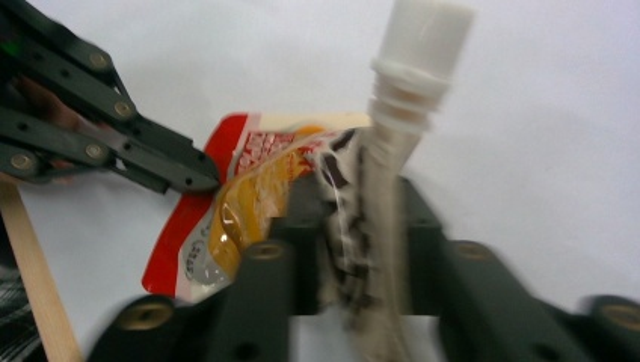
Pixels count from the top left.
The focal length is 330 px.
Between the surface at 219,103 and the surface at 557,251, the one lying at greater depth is the surface at 219,103.
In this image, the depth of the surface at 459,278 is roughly 0.06 m.
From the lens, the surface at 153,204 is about 0.17 m away.
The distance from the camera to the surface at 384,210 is 0.08 m.
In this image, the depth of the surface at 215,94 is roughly 0.19 m.
